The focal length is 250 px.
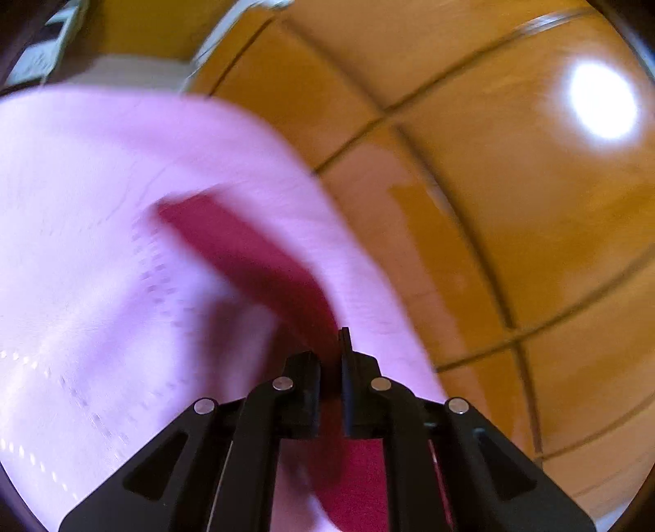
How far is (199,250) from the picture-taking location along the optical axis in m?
0.14

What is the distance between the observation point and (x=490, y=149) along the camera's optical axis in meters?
0.23

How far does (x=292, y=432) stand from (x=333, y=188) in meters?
0.34

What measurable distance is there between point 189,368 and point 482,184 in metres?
0.34

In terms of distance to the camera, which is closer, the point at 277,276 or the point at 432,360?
the point at 277,276

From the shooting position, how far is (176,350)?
0.342ft

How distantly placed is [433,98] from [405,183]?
125mm

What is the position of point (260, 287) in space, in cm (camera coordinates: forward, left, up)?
(15.0, 3.9, -0.8)

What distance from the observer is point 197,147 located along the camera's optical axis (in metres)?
0.18

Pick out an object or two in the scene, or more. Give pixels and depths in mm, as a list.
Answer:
- red garment (245, 254): 156 mm

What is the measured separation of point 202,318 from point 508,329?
365 mm

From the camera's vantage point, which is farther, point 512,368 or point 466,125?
point 512,368

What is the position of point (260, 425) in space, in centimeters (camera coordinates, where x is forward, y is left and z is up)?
(5.4, 1.6, -3.8)

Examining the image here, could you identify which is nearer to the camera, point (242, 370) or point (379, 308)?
point (242, 370)

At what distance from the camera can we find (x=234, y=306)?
136mm

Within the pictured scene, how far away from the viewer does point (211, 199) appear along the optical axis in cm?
16.3

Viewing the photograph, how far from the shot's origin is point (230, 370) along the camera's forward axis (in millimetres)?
115

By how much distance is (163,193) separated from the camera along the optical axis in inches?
5.49
